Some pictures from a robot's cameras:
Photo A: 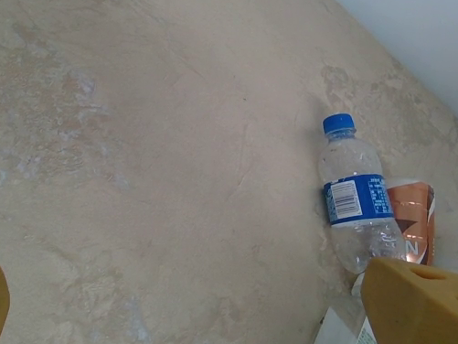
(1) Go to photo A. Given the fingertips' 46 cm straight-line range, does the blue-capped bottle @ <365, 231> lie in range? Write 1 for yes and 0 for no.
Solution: 1
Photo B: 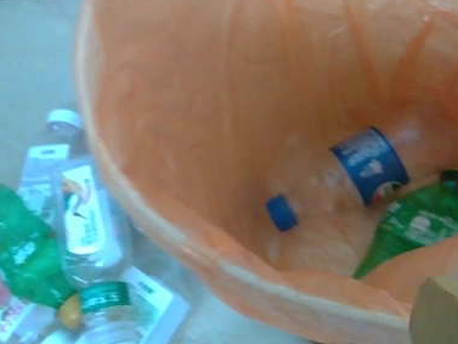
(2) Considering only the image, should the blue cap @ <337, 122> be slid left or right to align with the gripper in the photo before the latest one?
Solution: left
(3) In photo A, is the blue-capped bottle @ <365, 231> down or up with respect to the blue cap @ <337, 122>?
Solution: down
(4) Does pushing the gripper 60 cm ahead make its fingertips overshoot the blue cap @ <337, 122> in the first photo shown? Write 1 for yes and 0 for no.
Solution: 1
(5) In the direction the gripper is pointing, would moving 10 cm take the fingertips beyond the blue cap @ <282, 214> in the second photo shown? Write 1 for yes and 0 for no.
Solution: 0
